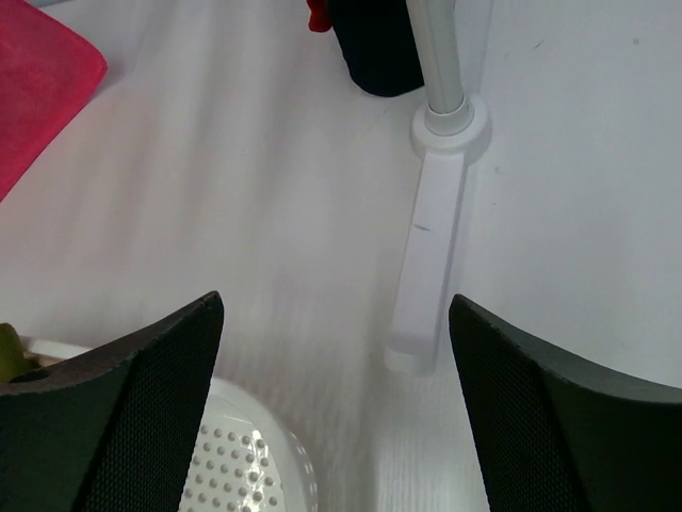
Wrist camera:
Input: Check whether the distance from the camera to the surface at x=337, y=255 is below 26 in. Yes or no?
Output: yes
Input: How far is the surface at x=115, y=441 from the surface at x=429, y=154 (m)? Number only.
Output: 0.276
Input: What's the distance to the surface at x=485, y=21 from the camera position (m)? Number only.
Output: 0.350
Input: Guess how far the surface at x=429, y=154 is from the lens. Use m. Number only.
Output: 0.308
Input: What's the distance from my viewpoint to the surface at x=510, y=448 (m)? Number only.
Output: 0.096
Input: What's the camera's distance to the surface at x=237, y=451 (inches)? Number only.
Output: 11.4
